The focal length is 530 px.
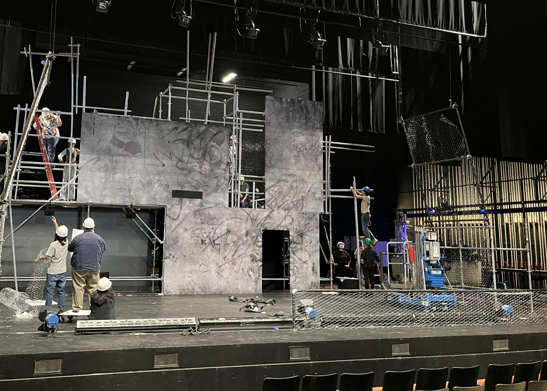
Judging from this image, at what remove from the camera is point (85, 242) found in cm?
881

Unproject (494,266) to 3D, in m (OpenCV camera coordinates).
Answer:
(4.02, 1.29, 9.84)

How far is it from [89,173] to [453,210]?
350 inches

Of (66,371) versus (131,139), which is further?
(131,139)

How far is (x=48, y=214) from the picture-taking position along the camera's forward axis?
42.6ft

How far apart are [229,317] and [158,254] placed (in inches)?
236

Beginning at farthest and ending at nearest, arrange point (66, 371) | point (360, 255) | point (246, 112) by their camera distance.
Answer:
point (246, 112), point (360, 255), point (66, 371)

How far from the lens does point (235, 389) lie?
636 centimetres

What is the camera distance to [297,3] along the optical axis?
38.0 ft

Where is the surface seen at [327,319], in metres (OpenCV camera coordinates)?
(0.79, 1.83, 7.95)

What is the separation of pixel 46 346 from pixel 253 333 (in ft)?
8.67

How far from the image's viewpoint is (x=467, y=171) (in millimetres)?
20830

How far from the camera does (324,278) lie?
15.3 meters

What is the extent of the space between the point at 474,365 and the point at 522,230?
12.4 meters

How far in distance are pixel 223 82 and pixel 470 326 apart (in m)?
12.3

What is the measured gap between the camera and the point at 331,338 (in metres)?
6.87

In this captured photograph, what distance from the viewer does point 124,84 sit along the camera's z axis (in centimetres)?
1751

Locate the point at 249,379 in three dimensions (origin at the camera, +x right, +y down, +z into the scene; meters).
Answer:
(-0.30, 2.23, 6.45)

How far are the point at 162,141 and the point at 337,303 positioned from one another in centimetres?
624

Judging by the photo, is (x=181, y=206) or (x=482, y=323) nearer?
(x=482, y=323)

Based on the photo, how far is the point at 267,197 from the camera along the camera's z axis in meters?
14.3

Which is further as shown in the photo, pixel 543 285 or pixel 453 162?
pixel 543 285

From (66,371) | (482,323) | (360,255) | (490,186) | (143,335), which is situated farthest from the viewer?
(490,186)
